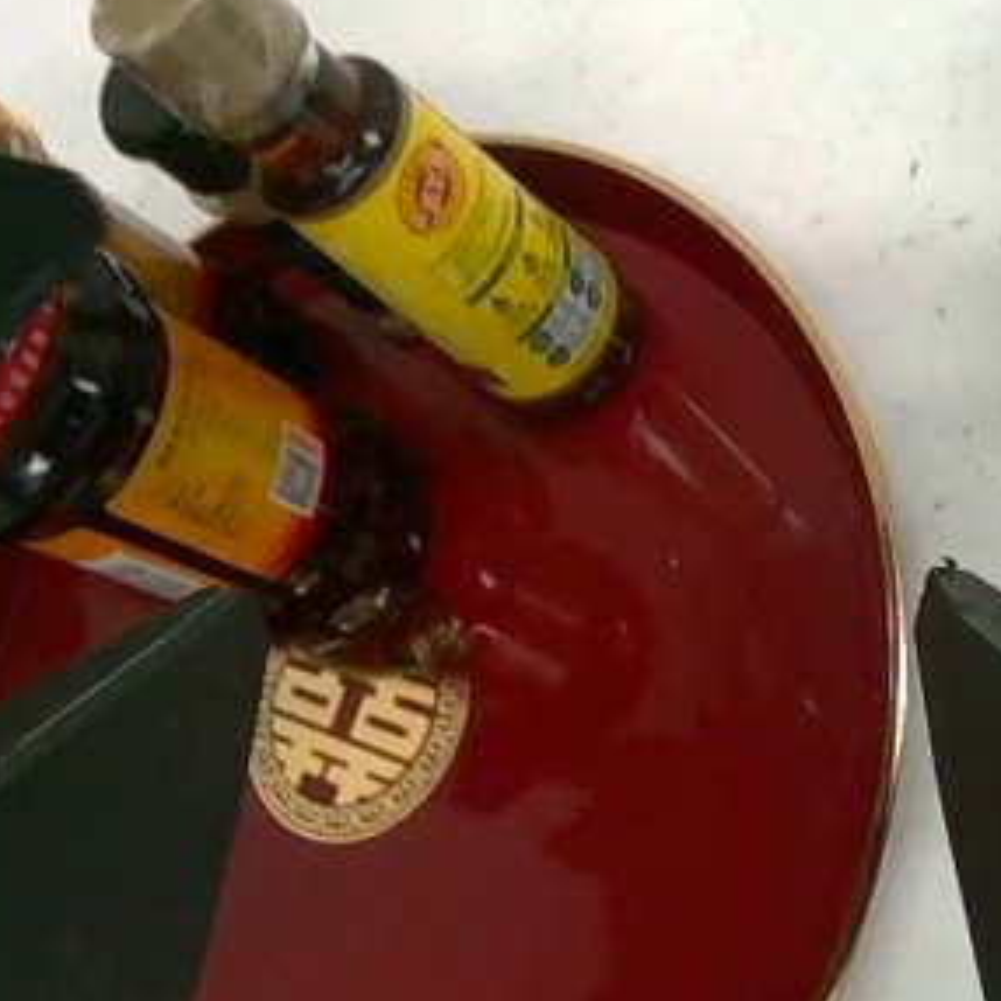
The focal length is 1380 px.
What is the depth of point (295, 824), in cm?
34.6
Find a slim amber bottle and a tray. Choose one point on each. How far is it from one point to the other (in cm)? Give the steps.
Slim amber bottle: pixel (390, 190), depth ≈ 27.0 cm
Tray: pixel (537, 925), depth ≈ 30.6 cm
Gap across the image ≈ 15.9 cm
Depth gap = 30.6 - 27.0 = 3.6 cm
Total distance = sqrt(gap across the image^2 + depth gap^2) = sqrt(15.9^2 + 3.6^2) = 16.3 cm
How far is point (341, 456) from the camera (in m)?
0.336
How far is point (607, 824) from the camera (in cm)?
30.7
